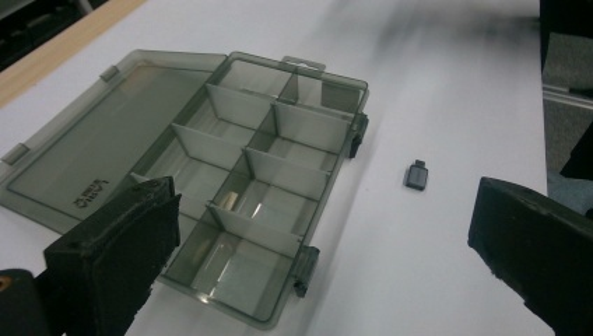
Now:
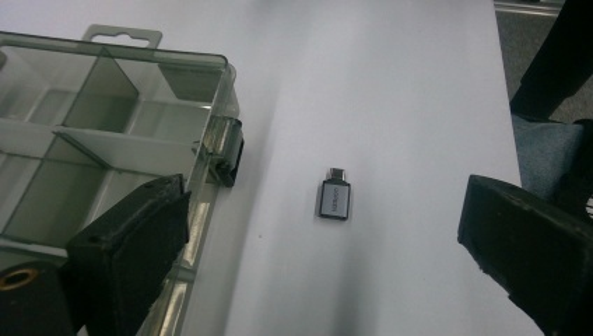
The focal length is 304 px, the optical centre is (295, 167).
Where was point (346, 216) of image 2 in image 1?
[423, 187]
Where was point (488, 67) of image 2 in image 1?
[531, 120]
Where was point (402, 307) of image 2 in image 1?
[456, 245]
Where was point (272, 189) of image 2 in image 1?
[376, 166]
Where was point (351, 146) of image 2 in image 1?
[430, 150]
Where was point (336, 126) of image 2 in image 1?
[420, 138]
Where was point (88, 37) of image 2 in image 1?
[283, 61]
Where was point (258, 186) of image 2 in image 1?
[367, 162]
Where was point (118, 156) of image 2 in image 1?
[293, 126]
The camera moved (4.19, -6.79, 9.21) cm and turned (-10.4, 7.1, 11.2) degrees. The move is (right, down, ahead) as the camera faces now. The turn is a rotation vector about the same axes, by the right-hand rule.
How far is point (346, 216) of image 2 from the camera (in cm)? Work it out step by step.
In image 1: (423, 187)
Lens distortion: small
Corrected for the turn = (423, 187) rotated by (10.4, -7.1, -11.2) degrees = (378, 111)
Disparity in y = 111 - 216 = -105 px
Pixels from centre = 111 - 167 = -56 px
Depth = (focal length * move down - pixels from centre * move ahead) / disparity = (304 * (-6.79) - (-56) * 9.21) / (-105) = (-2064.16 - (-515.76)) / (-105) = -1548.4 / (-105) = 14.7 cm
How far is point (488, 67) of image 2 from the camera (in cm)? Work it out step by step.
In image 1: (531, 120)
Lens distortion: small
Corrected for the turn = (531, 120) rotated by (10.4, -7.1, -11.2) degrees = (469, 27)
Disparity in y = 27 - 67 = -40 px
Pixels from centre = 27 - 167 = -140 px
Depth = (focal length * move down - pixels from centre * move ahead) / disparity = (304 * (-6.79) - (-140) * 9.21) / (-40) = (-2064.16 - (-1289.4)) / (-40) = -774.76 / (-40) = 19.4 cm
